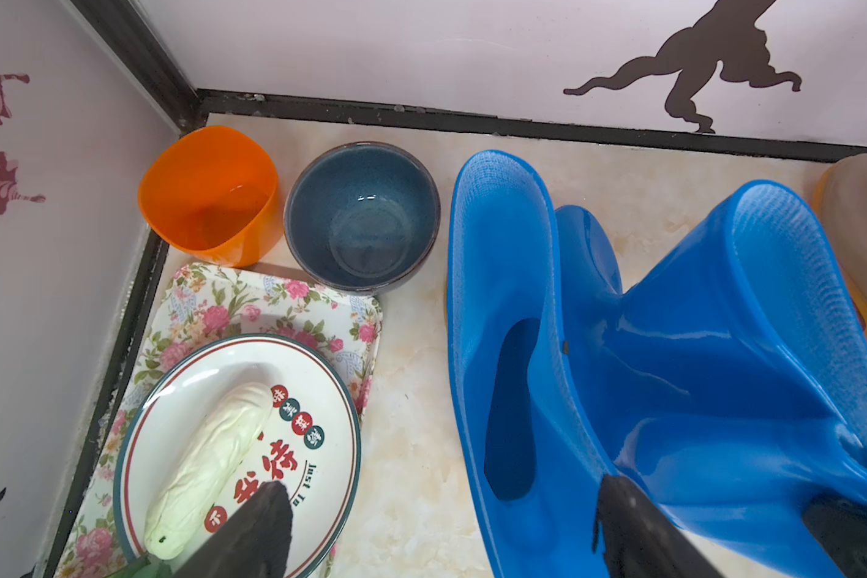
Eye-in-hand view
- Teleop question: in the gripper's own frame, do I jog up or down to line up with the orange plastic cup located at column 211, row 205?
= down
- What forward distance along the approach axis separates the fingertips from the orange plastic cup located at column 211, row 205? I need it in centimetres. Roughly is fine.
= 34
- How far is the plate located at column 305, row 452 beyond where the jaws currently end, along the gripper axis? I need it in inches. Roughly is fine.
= 8
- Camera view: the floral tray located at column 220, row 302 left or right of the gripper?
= left
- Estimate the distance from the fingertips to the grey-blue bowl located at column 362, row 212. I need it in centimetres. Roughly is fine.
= 35
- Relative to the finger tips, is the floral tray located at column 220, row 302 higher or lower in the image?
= higher
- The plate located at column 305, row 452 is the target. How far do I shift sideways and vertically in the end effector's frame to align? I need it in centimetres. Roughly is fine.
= left: 12, down: 20
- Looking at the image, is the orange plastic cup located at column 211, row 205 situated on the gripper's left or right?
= left
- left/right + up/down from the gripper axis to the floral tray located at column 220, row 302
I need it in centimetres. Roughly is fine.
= left: 21, down: 11
